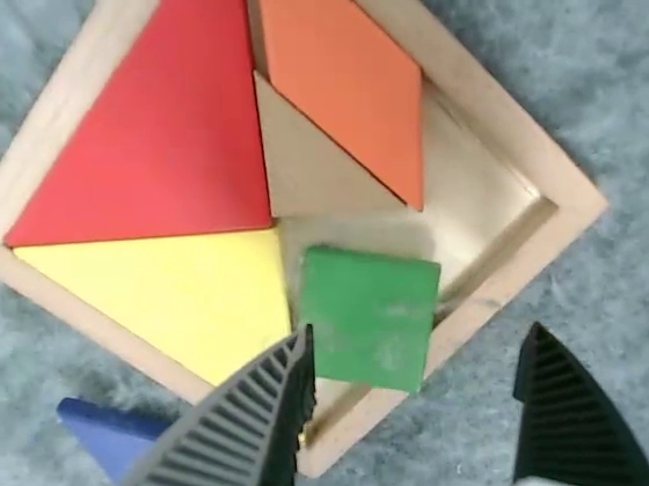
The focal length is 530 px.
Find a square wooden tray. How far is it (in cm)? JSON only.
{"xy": [559, 194], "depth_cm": 12.3}
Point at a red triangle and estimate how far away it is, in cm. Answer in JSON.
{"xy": [163, 129], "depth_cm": 11.5}
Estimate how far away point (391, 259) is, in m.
0.134
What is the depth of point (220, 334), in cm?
14.1
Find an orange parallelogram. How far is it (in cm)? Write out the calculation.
Location: (342, 87)
Edges: (319, 127), (395, 43)
Size in the image = sqrt((395 - 319)^2 + (127 - 43)^2) = 113 px
True size ≈ 2.3 cm
Distance from the camera = focal length * true size / size in the image = 530 * 2.3 / 113 = 10.8 cm
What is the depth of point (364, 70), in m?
0.111
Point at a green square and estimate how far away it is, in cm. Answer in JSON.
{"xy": [371, 314], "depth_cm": 13.8}
